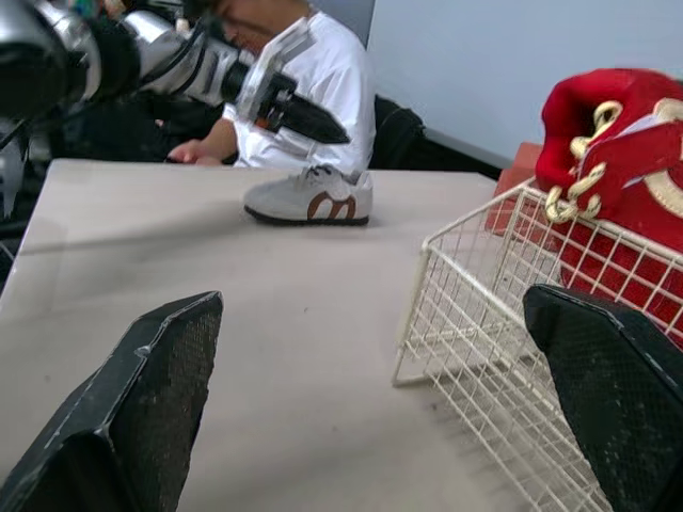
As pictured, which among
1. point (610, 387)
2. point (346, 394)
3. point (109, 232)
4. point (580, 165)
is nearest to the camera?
point (610, 387)

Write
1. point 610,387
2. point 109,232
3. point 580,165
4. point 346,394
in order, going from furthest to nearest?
point 109,232 > point 346,394 > point 580,165 > point 610,387

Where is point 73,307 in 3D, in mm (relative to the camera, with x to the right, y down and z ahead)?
(-204, 36, 313)

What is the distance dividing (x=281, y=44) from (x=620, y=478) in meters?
0.423

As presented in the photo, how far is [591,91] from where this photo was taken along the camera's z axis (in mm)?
203

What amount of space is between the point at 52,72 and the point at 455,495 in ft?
1.259

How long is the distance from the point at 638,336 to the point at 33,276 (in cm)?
41.1

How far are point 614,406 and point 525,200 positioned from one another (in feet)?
0.698

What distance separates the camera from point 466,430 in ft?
0.875

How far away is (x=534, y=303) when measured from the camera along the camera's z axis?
3.86 inches

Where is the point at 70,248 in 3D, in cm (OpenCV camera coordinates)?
(-25.4, -1.1, 38.7)

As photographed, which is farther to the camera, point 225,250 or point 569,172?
point 225,250

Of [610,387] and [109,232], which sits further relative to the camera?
[109,232]

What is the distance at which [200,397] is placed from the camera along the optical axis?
8.3 cm

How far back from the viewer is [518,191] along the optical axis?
0.811 ft

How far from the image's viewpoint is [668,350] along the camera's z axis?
0.066 meters

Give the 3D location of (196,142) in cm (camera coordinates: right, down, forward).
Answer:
(-31.3, -25.3, 89.3)

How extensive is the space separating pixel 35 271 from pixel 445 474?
356mm

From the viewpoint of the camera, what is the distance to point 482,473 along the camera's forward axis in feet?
0.788

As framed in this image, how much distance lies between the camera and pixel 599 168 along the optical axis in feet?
0.620

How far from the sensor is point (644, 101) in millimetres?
191

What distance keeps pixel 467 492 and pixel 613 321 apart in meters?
0.197

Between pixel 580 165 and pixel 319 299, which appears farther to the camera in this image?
pixel 319 299
